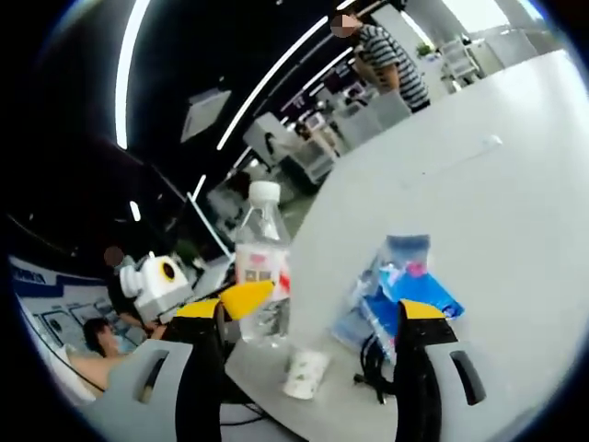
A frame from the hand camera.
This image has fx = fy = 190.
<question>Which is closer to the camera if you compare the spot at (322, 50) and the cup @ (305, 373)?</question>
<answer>the cup @ (305, 373)</answer>
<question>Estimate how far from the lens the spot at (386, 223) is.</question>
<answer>0.42 m</answer>
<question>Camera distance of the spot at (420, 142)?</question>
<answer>0.55 m</answer>
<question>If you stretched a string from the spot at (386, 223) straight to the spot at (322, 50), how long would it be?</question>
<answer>5.07 m</answer>
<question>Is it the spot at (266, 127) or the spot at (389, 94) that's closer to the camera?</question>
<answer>the spot at (389, 94)</answer>
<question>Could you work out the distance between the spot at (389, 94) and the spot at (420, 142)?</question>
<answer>0.55 m</answer>
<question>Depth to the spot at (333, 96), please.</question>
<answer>2.93 m</answer>
